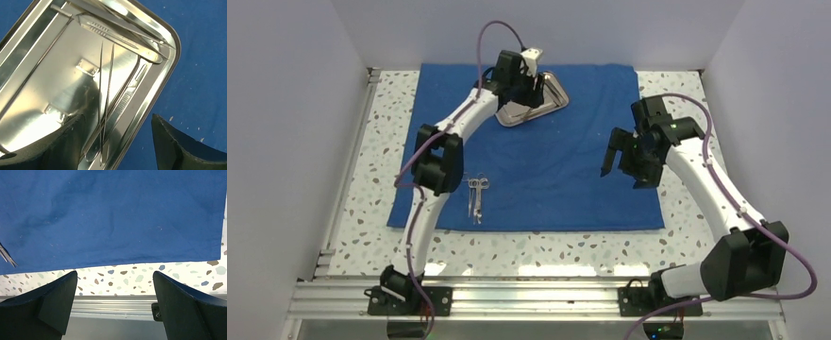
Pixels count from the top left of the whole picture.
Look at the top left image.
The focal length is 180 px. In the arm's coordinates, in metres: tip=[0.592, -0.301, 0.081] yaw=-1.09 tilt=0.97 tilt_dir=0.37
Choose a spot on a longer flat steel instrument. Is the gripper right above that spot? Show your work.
Longer flat steel instrument: at (116, 32)
Spot straight below the gripper: (113, 114)
Error right in the picture ≈ 0.002 m
Error up in the picture ≈ 0.092 m
Picture right, in the arm's axes = (cos(yaw), sin(yaw)) = (cos(-1.09), sin(-1.09)) = (0.462, -0.887)
Picture up, in the arm's axes = (-sin(yaw), cos(yaw)) = (0.887, 0.462)
Move = error right * picture right + error up * picture up = 0.002 * (0.462, -0.887) + 0.092 * (0.887, 0.462) = (0.083, 0.041) m
Target = tip + move = (0.592, -0.301) + (0.083, 0.041) = (0.675, -0.260) m
Length of the move = sqrt(0.083^2 + 0.041^2) = 0.093 m
Lined up (within 0.02 m)? 0.093 >= 0.02, so no
